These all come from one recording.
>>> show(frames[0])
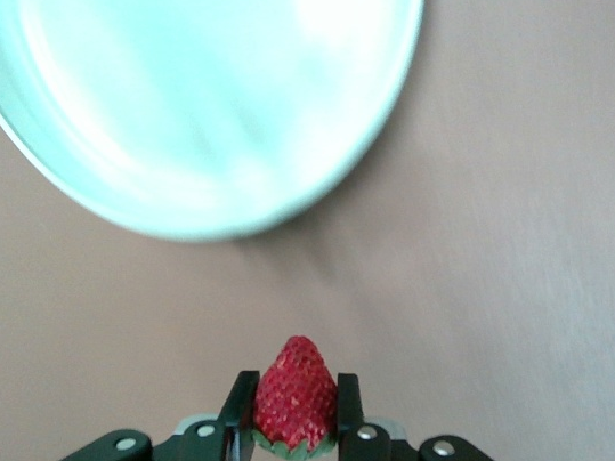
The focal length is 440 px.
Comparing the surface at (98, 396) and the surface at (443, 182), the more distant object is the surface at (98, 396).
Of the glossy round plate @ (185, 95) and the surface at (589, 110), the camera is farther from the glossy round plate @ (185, 95).
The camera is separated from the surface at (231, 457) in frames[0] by 5 in.
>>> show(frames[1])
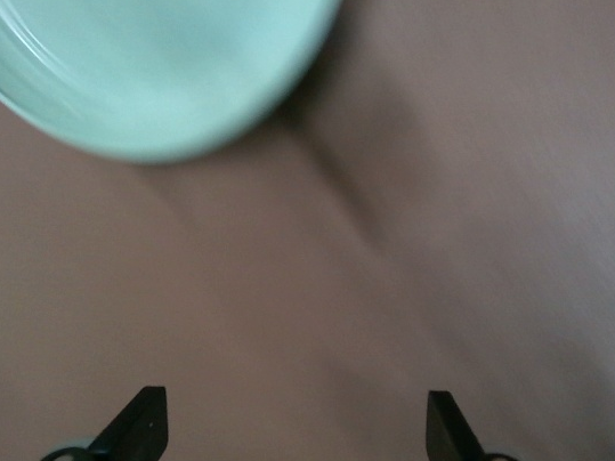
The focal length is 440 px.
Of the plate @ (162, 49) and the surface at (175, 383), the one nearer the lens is the plate @ (162, 49).
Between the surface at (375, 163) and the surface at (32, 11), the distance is 7 in.
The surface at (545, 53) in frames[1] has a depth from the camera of 7 in.
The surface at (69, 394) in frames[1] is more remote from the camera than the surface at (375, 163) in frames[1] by 5 in.
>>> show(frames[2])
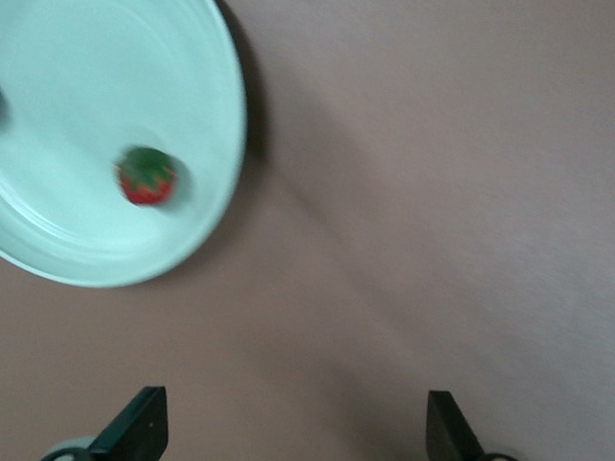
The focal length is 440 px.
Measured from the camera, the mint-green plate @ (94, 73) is 10 in away.
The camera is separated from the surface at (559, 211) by 9 in.
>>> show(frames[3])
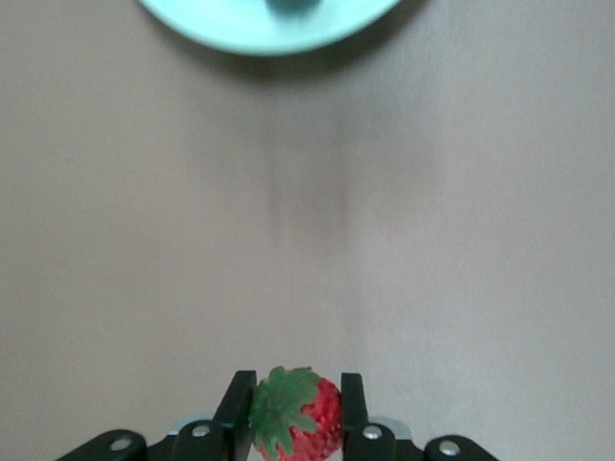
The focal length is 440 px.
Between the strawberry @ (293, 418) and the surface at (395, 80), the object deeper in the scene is the surface at (395, 80).
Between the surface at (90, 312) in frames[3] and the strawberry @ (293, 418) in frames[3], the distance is 8 in.
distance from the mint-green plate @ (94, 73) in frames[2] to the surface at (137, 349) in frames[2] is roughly 7 in
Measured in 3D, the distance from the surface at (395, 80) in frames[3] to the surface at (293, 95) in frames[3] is 2 in.
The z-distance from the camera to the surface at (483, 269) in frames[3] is 10 in.
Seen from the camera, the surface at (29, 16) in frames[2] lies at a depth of 10 in.
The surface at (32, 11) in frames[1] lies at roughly 8 in from the camera.
